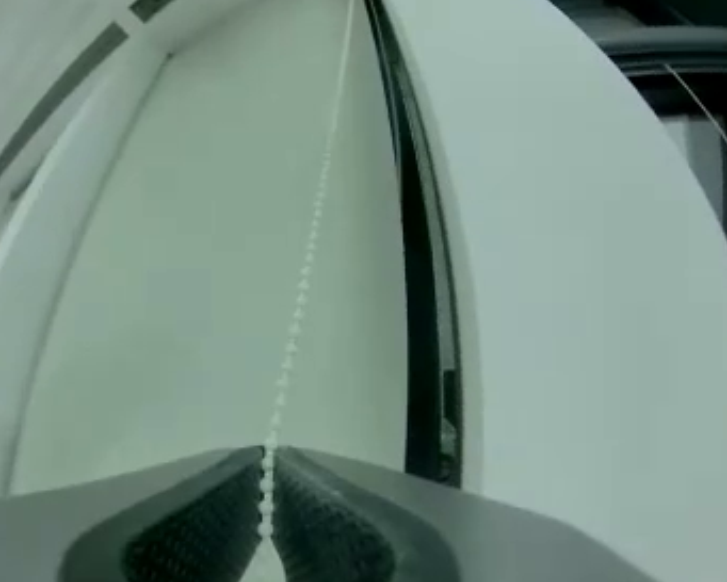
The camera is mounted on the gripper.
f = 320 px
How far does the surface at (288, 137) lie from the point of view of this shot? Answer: 377 millimeters
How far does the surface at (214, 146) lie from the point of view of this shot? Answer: 441 millimeters
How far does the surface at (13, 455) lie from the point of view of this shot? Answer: 335 millimeters
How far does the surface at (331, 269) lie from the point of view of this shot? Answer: 270 millimeters
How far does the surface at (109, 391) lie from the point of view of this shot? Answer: 305 millimeters
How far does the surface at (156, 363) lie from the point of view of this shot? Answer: 295 millimeters
